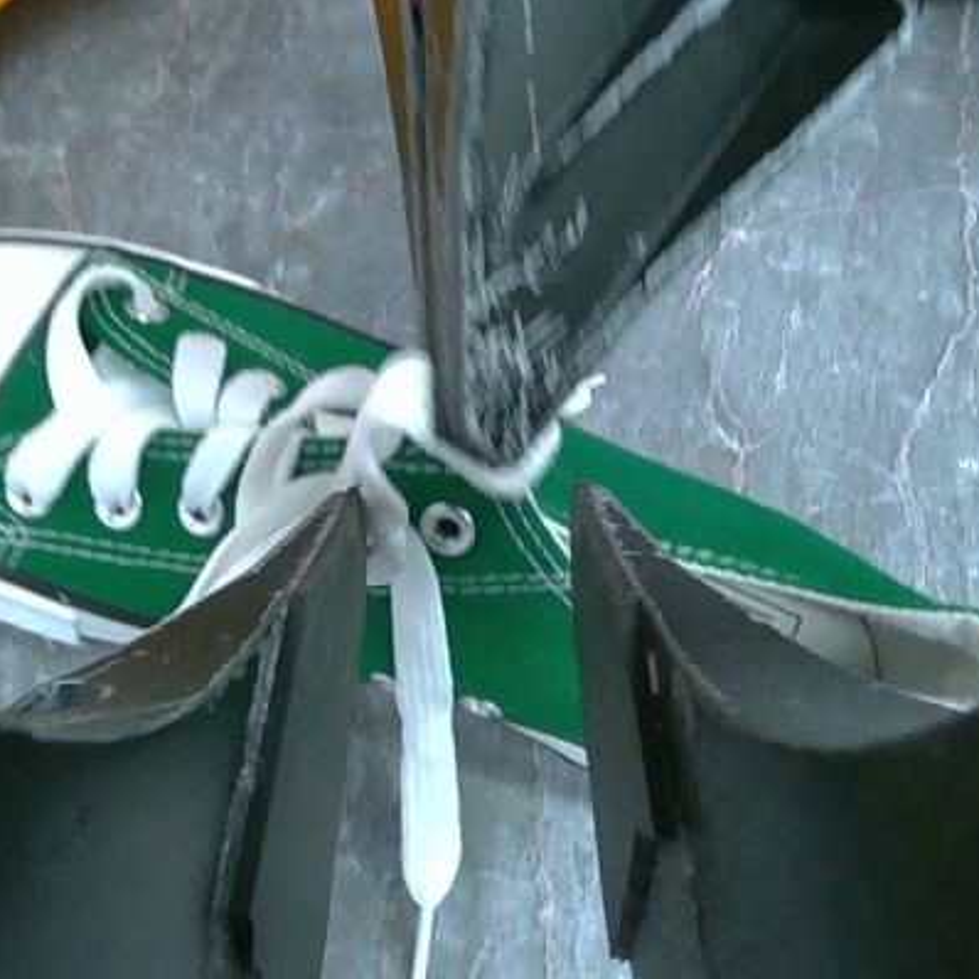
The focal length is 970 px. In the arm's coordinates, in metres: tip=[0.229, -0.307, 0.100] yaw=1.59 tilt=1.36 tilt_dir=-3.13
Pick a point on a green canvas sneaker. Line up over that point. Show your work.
Green canvas sneaker: at (75, 426)
Where the gripper would land: (468, 512)
Gap right in the picture ≈ -0.075 m
Gap up in the picture ≈ 0.028 m
Picture right, in the arm's axes = (cos(yaw), sin(yaw)) = (cos(1.59), sin(1.59)) = (-0.019, 1.000)
Picture up, in the arm's axes = (-sin(yaw), cos(yaw)) = (-1.000, -0.019)
Move = gap right * picture right + gap up * picture up = -0.075 * (-0.019, 1.000) + 0.028 * (-1.000, -0.019) = (-0.027, -0.076) m
Goal = tip + move = (0.229, -0.307) + (-0.027, -0.076) = (0.202, -0.383) m
Length of the move = sqrt((-0.027)^2 + (-0.076)^2) = 0.081 m
Lined up before moving (within 0.02 m)? 0.081 >= 0.02, so no
